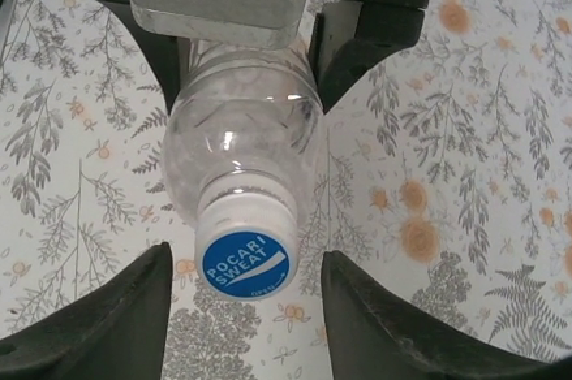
Q1. what is distance of the white cap seen at (245, 233) to the camera
Answer in inches.
A1. 5.4in

Q2. Robot, how far are your fingertips from the bottle seen at (245, 120) in inches?
A2. 1.9in

